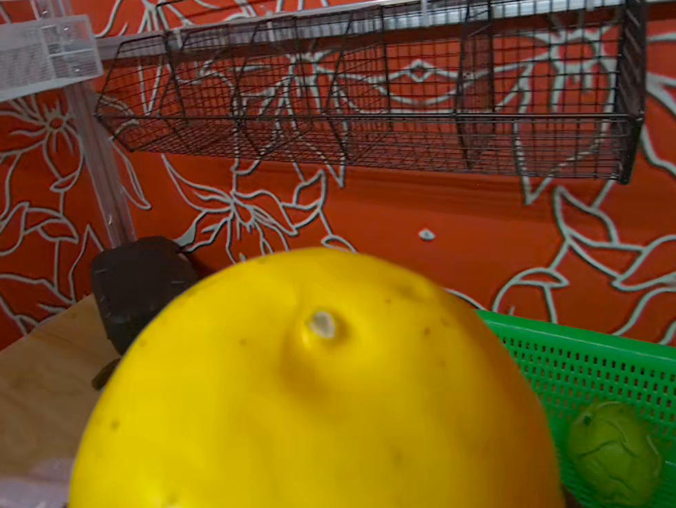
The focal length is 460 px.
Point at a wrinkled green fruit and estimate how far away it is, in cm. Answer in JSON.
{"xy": [617, 458], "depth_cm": 36.4}
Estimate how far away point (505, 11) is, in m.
0.422
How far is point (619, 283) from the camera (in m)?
0.488
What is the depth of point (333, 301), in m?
0.069
